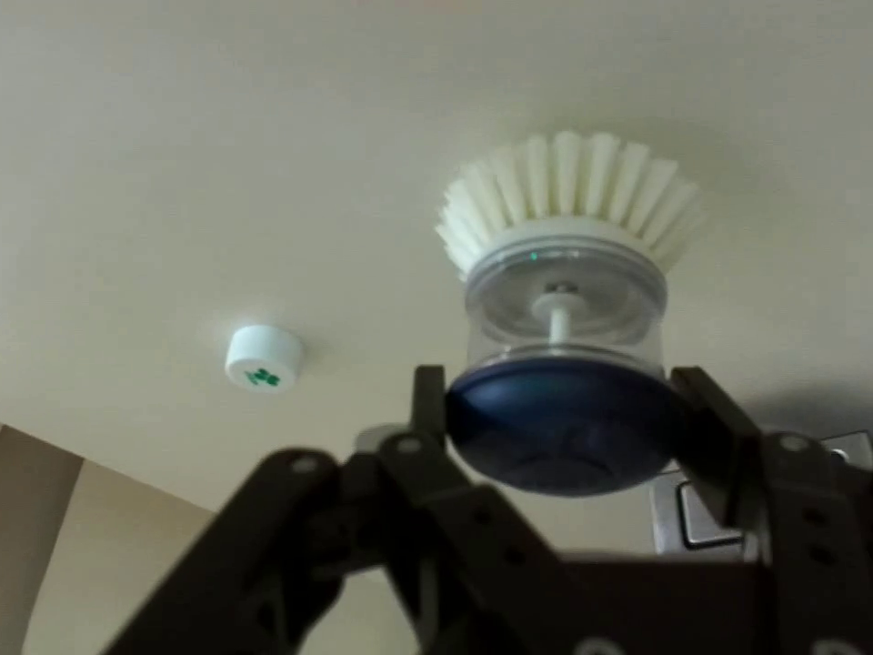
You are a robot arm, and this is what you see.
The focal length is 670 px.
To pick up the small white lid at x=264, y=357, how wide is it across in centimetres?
Measured across, the small white lid at x=264, y=357 comes to 3.1cm.
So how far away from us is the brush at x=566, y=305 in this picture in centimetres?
The brush at x=566, y=305 lies at roughly 15.9cm from the camera.
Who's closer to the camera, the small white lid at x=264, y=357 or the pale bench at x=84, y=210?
Between the small white lid at x=264, y=357 and the pale bench at x=84, y=210, the one closer to the camera is the pale bench.
